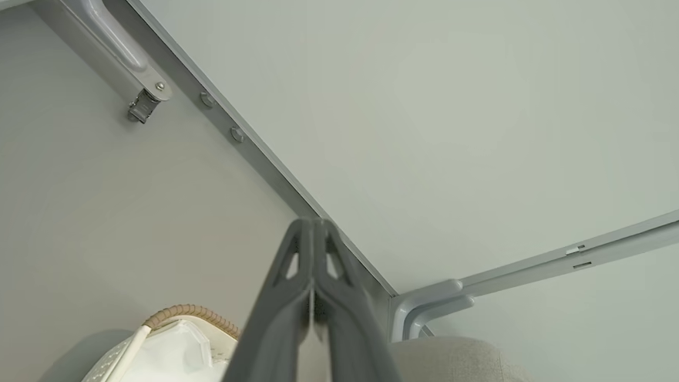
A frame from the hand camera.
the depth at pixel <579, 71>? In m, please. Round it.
0.60m.
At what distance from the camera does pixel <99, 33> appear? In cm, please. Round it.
52cm.
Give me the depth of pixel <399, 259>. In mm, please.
892mm.
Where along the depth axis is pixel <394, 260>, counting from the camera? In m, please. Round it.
0.89m.
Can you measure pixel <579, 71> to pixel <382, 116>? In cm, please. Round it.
30cm.
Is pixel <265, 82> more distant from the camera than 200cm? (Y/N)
N.
